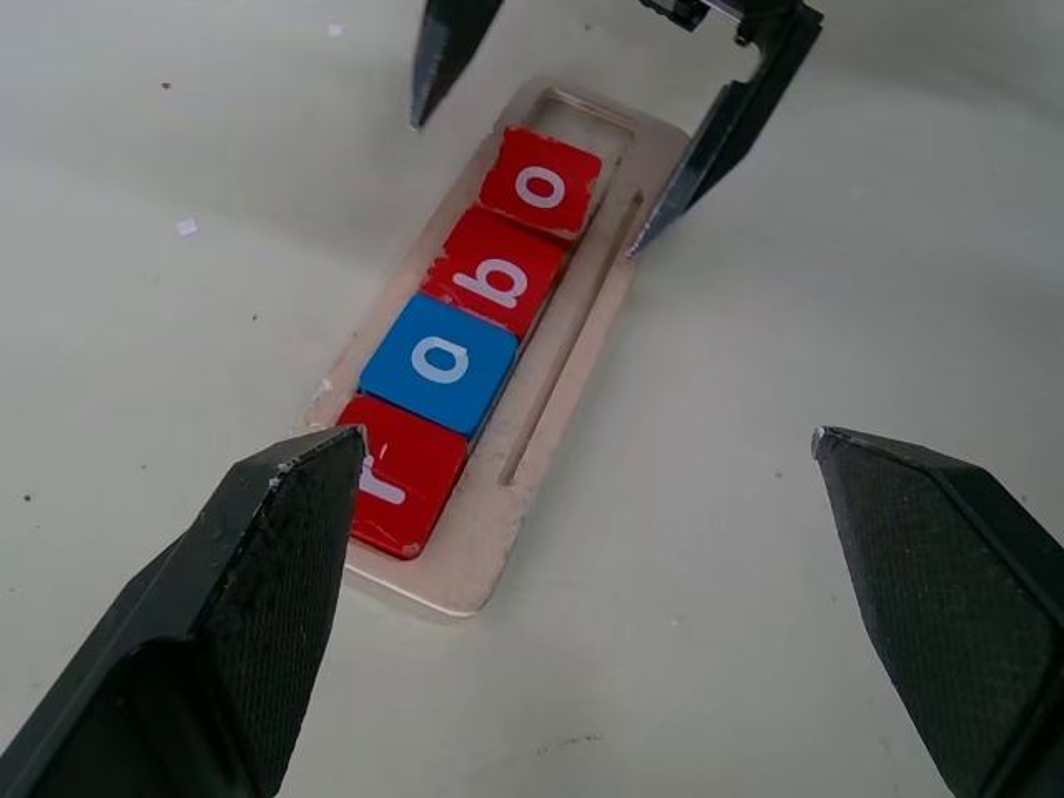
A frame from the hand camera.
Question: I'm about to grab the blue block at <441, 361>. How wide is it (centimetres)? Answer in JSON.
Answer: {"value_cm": 3.2}

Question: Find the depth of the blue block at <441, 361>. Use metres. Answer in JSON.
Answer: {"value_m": 0.165}

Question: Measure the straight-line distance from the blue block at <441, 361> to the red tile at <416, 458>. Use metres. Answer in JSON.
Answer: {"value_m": 0.026}

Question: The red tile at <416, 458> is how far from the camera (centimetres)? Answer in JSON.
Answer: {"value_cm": 15.5}

